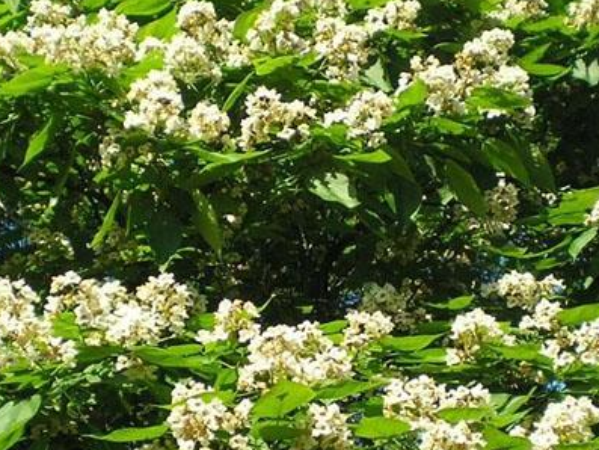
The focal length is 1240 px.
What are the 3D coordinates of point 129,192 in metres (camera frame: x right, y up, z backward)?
(-0.51, 0.10, -3.69)

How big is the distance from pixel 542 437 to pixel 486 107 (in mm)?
1171

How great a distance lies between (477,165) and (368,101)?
687 mm

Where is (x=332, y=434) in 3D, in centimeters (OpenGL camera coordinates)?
(8, -48, -282)

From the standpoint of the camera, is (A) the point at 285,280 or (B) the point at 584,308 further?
(A) the point at 285,280

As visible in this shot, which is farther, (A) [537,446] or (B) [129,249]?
(B) [129,249]

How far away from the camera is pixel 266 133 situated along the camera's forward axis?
367cm

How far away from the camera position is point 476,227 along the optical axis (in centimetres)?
452

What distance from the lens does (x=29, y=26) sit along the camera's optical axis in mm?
4246

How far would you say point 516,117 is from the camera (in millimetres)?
4145

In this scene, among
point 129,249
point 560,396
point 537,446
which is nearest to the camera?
point 537,446

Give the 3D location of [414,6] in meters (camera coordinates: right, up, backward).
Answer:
(0.39, 0.75, -4.28)

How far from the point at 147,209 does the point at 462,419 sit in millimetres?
1256

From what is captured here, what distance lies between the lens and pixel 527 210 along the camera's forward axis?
4.82m

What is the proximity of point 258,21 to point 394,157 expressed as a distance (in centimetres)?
78

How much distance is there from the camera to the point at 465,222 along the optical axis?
4.54 metres

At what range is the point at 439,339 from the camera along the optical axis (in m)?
3.92

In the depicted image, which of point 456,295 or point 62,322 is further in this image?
point 456,295

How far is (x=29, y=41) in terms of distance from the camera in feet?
12.7

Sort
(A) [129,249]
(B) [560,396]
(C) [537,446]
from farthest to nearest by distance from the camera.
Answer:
(A) [129,249] > (B) [560,396] > (C) [537,446]

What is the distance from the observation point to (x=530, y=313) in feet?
14.1

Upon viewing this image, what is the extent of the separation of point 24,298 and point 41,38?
2.73 feet

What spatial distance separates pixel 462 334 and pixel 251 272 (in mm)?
1385
